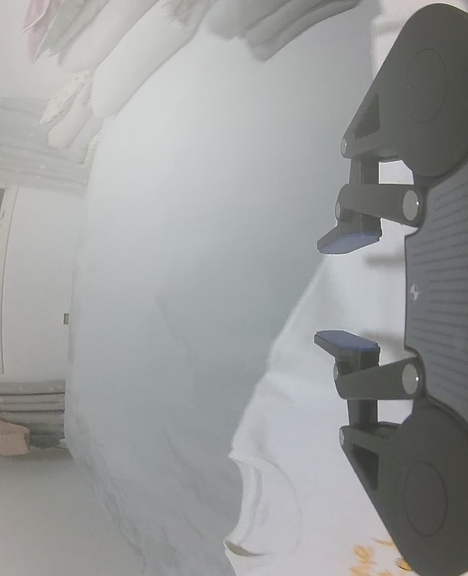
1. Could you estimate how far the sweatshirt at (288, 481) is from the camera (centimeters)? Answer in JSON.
{"result_cm": 21.5}
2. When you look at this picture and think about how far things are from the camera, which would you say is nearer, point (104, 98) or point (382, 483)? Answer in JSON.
{"result": "point (382, 483)"}
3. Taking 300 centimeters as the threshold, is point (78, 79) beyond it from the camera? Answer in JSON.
{"result": false}
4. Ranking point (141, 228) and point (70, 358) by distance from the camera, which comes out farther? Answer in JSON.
{"result": "point (70, 358)"}
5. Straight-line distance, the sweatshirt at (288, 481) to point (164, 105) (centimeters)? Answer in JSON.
{"result_cm": 68.5}
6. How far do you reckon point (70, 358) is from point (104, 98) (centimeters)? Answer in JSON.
{"result_cm": 99.7}
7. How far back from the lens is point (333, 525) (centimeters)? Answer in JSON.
{"result_cm": 17.5}
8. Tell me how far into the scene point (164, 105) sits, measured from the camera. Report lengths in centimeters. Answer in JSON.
{"result_cm": 54.5}
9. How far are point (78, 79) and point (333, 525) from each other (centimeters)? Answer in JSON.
{"result_cm": 208.5}
